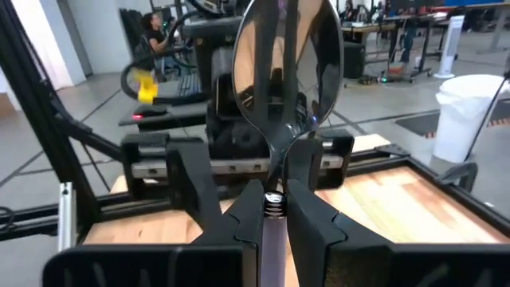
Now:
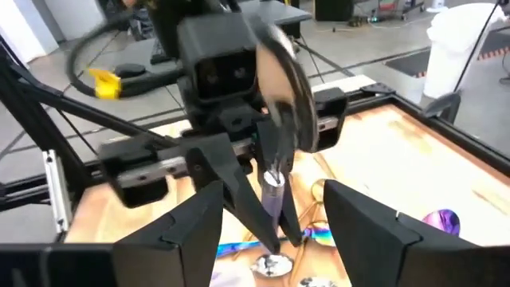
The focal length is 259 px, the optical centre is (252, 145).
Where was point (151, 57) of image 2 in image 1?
[174, 98]
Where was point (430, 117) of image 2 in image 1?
[447, 184]
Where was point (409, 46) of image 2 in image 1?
[418, 107]
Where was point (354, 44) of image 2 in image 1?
[364, 100]
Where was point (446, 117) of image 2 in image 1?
[463, 186]
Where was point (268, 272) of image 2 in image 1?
out of view
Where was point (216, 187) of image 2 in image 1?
on the gripper
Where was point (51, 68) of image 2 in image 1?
[76, 99]
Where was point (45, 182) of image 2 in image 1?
[54, 213]
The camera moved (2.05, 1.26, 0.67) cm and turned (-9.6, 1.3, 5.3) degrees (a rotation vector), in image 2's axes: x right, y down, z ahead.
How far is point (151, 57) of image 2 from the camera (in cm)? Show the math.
Same point in image 1: (174, 98)
Lens distortion: small
Corrected for the turn = (174, 98) rotated by (9.6, -1.3, -5.3) degrees = (158, 59)
Shift in x = 158 - 151 = 7 px, too small to triangulate
Depth by eye ≈ 102.3 cm
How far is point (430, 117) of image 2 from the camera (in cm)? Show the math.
Same point in image 1: (447, 184)
Lens distortion: small
Corrected for the turn = (447, 184) rotated by (9.6, -1.3, -5.3) degrees = (438, 123)
Shift in x = 438 - 430 = 8 px, too small to triangulate
Depth by eye ≈ 52.7 cm
